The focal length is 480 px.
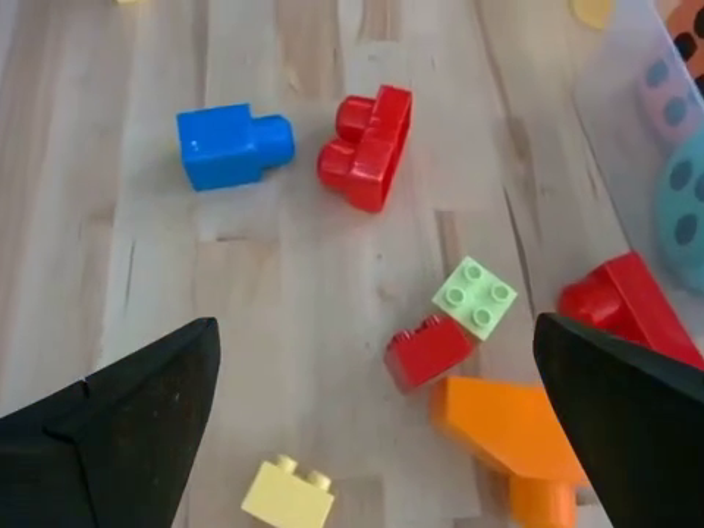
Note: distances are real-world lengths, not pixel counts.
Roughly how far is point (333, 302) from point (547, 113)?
18.5 cm

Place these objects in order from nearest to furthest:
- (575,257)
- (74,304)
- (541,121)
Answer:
(74,304)
(575,257)
(541,121)

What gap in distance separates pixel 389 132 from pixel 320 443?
159mm

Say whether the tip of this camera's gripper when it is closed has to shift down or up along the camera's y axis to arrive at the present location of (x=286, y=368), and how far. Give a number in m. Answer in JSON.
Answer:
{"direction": "down", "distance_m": 0.034}

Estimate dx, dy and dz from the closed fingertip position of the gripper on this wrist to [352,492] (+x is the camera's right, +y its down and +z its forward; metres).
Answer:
(-0.009, 0.086, 0.107)

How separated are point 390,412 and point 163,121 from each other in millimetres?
211

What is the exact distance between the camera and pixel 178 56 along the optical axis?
0.300 m

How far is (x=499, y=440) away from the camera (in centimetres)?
20.0

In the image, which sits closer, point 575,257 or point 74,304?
point 74,304

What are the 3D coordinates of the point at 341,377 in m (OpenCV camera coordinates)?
(-0.005, 0.056, 0.235)

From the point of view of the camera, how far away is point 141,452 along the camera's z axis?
0.072 m

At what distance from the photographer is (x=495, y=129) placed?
29.6 cm

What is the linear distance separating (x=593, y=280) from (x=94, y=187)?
270mm

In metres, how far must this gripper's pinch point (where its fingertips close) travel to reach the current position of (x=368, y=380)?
0.132

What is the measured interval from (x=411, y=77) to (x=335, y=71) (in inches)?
1.94

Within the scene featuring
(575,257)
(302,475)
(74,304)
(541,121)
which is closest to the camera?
(302,475)

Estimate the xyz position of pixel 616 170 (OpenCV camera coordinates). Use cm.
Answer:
(15.8, -5.5, 28.4)

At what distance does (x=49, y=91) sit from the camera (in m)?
0.284

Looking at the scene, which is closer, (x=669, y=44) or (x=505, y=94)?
(x=669, y=44)

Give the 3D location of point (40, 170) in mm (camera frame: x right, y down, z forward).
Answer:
(-176, -53, 264)

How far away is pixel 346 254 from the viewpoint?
259mm

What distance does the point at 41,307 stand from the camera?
237 mm

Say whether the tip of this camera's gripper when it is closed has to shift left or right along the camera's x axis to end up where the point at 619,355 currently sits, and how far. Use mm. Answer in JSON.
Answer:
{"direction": "right", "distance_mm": 37}

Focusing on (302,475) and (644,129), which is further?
(644,129)

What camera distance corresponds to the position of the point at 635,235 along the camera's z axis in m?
0.273

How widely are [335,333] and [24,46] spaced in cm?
26.9

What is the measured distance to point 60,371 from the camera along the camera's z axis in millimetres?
226
